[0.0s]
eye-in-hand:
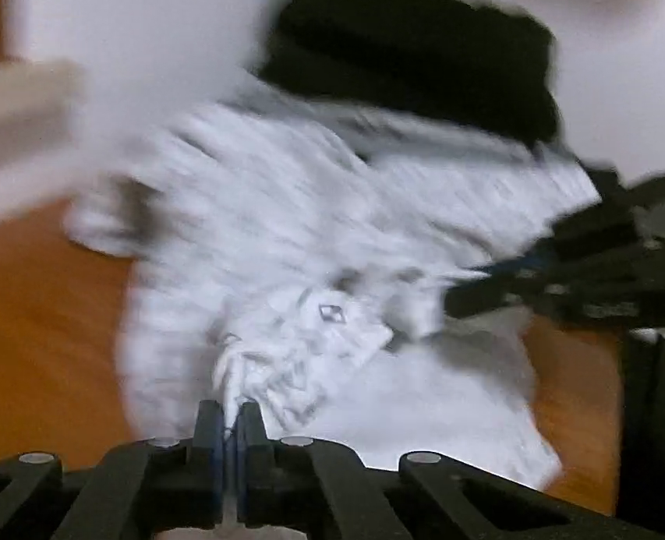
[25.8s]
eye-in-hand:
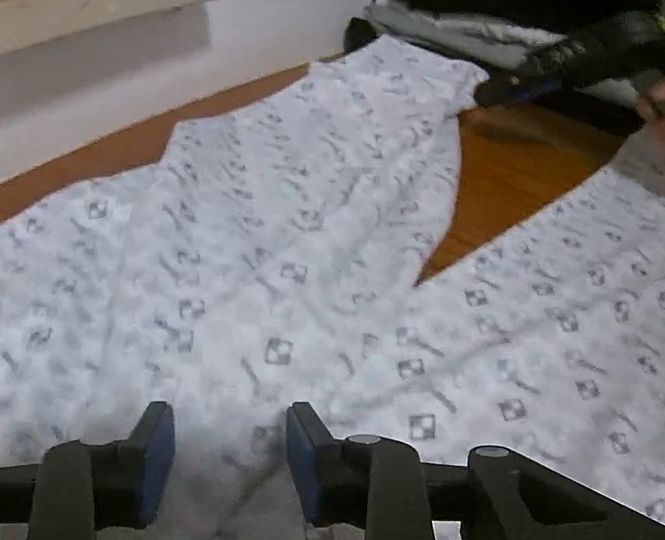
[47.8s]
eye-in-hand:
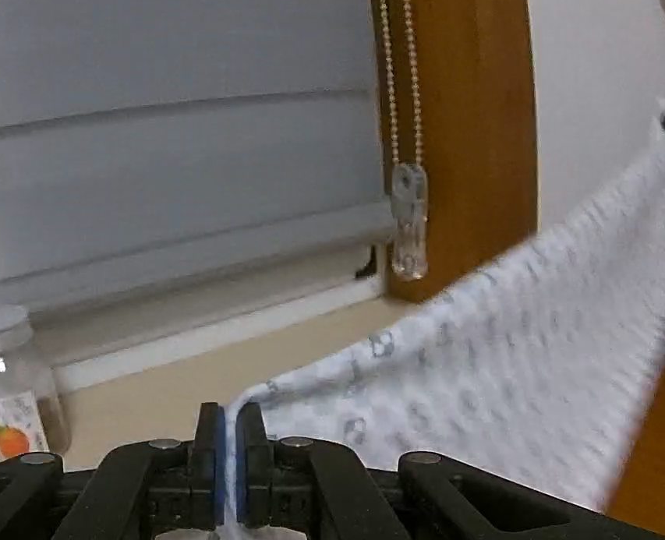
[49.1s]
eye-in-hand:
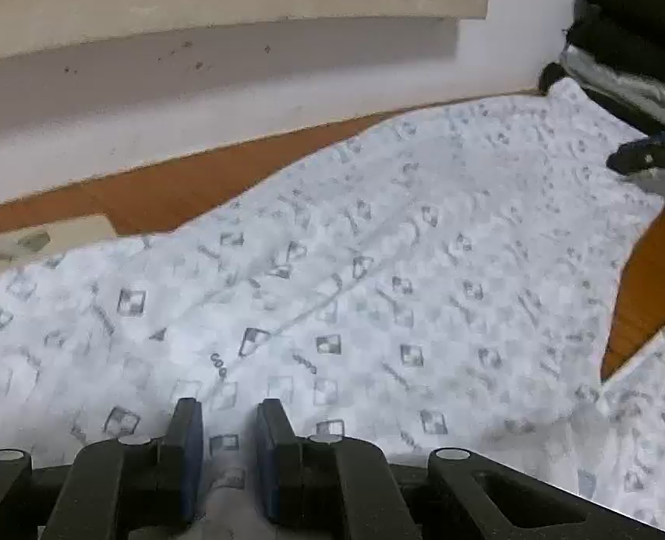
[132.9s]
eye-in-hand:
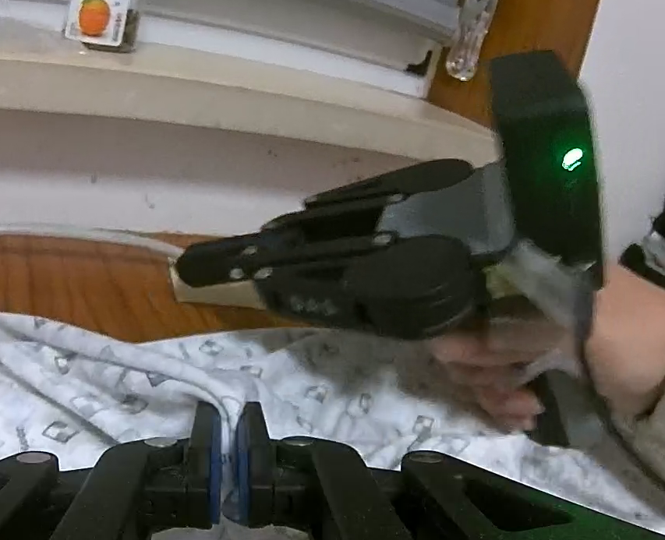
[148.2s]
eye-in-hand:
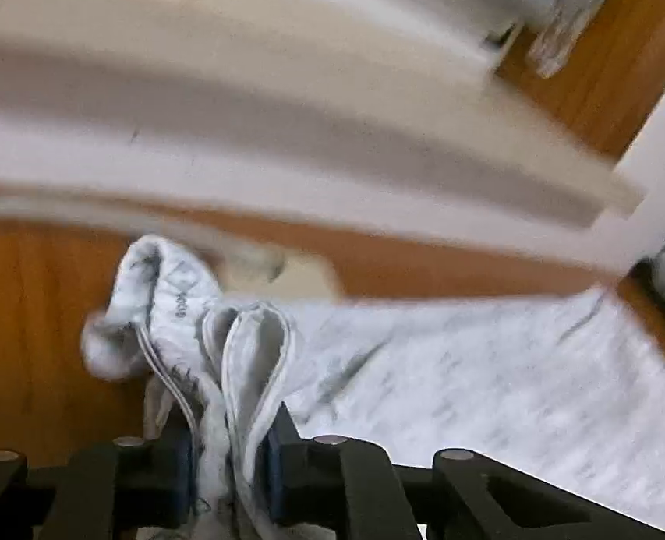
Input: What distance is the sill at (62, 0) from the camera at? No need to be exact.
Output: Around 165 mm.
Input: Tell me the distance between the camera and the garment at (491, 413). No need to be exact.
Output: The garment at (491, 413) sits about 278 mm away.
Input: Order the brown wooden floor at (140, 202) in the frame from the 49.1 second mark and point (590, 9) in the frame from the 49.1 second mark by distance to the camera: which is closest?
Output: That's the brown wooden floor at (140, 202) in the frame from the 49.1 second mark.
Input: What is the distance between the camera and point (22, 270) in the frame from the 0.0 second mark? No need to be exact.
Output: Around 328 mm.
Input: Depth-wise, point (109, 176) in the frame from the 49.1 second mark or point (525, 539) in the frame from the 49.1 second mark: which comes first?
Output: The nearer one is point (525, 539) in the frame from the 49.1 second mark.
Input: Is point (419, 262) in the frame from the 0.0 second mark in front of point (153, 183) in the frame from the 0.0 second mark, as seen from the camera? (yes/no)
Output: no
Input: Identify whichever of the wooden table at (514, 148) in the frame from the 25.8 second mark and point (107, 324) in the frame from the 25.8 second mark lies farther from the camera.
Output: The wooden table at (514, 148) in the frame from the 25.8 second mark is further away.
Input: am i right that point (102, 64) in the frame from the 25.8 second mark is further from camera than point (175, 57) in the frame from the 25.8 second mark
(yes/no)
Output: no
